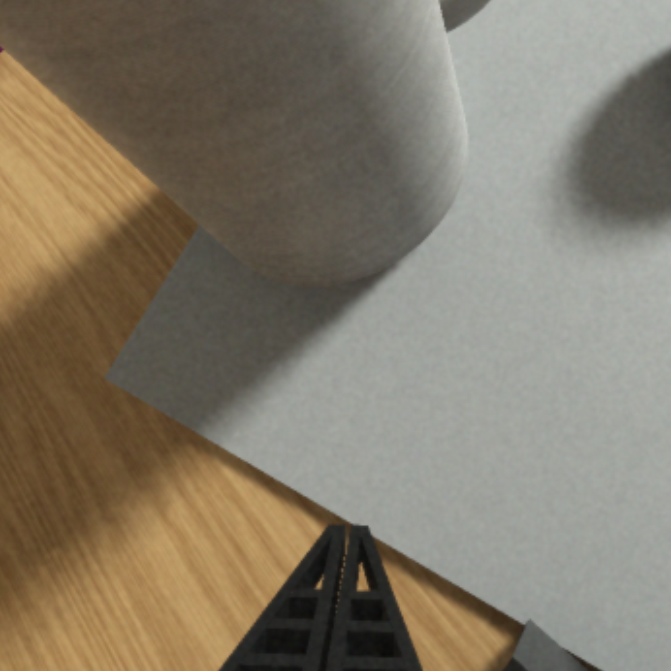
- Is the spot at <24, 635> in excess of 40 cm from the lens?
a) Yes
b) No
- b
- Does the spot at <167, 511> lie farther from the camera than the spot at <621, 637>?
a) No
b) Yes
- b
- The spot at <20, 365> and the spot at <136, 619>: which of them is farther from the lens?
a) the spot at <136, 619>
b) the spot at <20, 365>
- b
